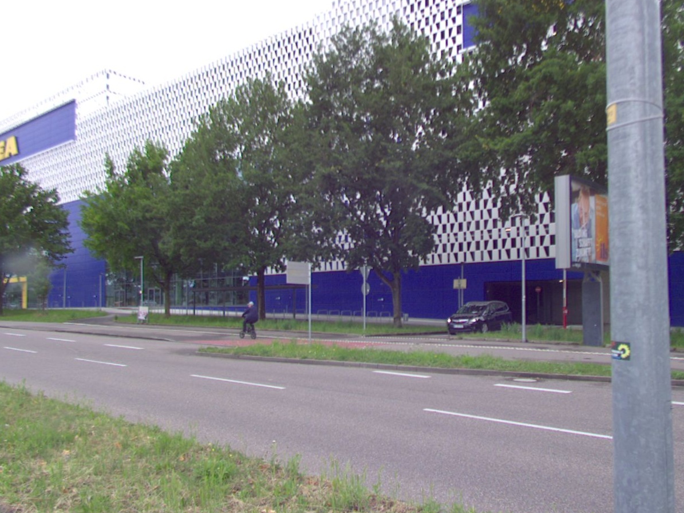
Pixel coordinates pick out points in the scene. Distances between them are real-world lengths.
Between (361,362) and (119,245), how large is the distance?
111 ft

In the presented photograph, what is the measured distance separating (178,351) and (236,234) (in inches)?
677

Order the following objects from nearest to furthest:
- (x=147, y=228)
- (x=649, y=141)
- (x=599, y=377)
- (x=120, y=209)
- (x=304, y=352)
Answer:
(x=649, y=141) → (x=599, y=377) → (x=304, y=352) → (x=147, y=228) → (x=120, y=209)

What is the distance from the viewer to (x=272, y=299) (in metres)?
57.1

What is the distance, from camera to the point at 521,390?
1023 centimetres

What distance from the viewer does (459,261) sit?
43.9 m

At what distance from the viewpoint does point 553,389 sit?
10.4 m

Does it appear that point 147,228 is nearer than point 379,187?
No

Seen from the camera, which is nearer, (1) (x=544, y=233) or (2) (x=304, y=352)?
(2) (x=304, y=352)

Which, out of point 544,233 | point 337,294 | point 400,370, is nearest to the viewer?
point 400,370

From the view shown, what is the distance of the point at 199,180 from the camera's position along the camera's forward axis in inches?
1444

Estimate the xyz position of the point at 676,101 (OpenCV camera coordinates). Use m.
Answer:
(1.10, -0.49, 1.87)

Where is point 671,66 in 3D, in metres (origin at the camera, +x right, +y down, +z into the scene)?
(1.08, -0.61, 1.88)

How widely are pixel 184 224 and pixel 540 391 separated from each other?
2977 cm

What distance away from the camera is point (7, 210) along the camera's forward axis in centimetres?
5694

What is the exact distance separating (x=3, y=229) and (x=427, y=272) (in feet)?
139

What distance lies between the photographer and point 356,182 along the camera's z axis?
3147cm

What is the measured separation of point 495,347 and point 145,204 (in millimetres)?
26509

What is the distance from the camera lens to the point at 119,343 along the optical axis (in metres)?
25.1

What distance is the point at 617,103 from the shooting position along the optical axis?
6.42 ft

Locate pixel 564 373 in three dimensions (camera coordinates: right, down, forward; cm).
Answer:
(484, 248, 1220)

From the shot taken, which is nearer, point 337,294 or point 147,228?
point 147,228

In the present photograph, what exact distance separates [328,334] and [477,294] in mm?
18821
